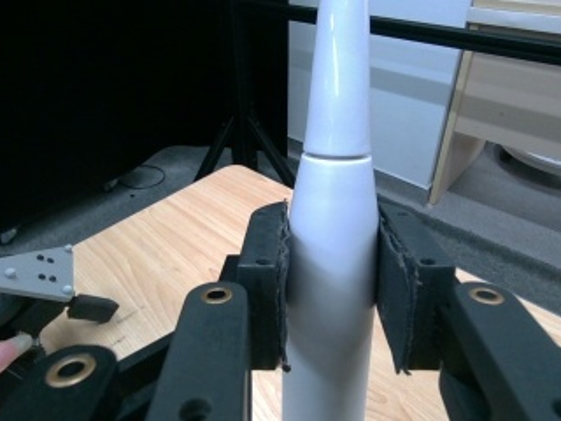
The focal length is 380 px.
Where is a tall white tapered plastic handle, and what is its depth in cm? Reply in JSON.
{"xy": [332, 206], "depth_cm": 8.6}
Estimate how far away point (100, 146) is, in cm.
145.0
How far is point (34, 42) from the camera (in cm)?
115.3
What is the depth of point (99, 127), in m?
1.415
